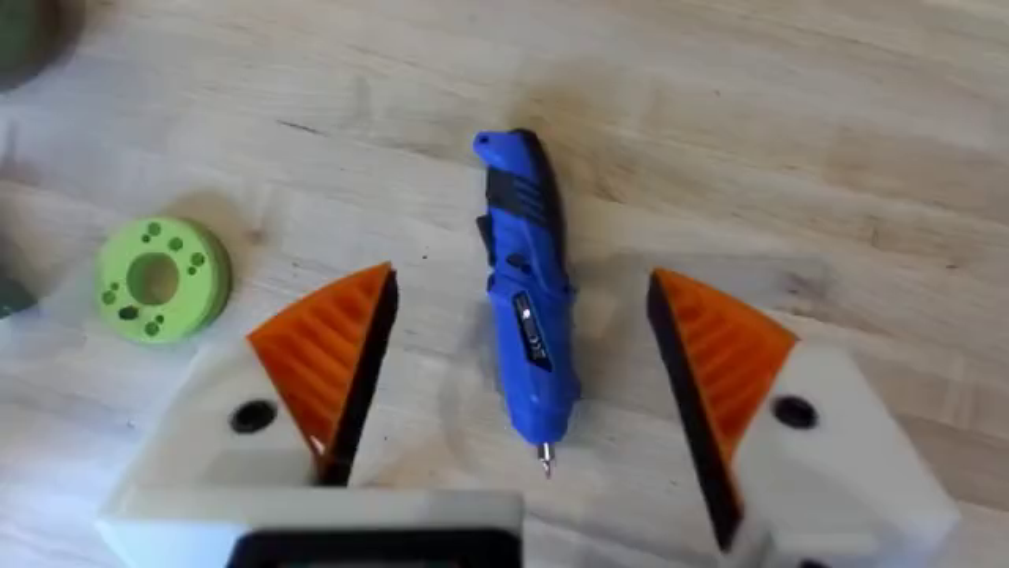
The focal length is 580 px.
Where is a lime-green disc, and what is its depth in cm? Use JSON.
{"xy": [163, 291], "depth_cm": 41.4}
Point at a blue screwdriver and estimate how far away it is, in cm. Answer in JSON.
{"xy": [530, 291], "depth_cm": 36.0}
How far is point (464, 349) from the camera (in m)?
0.402
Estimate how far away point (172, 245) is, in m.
0.403
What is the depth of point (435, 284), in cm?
40.5
